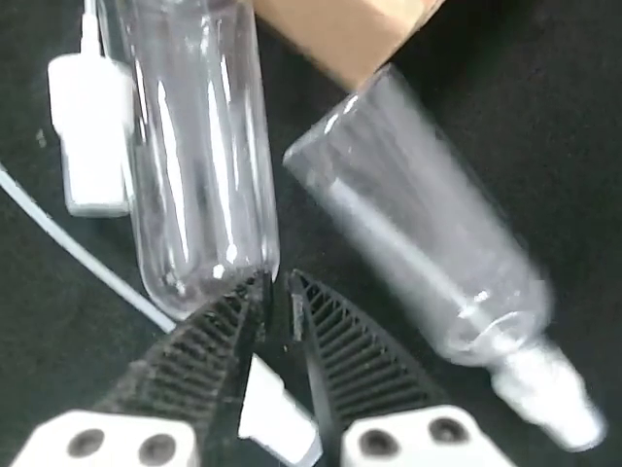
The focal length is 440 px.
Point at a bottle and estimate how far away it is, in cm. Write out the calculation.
Position in the image: (376, 164)
Endpoints: (411, 319), (513, 236)
Apparent span = √((513 - 411)² + (319 - 236)²) = 132 px
Actual span ≈ 4.9 cm
Distance from the camera = focal length · actual span / apparent span = 440 · 4.9 / 132 = 16.3 cm
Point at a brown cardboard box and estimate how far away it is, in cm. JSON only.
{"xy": [342, 51], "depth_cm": 13.0}
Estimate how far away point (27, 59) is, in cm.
14.0
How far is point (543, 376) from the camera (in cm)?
15.8
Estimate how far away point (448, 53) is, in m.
0.16
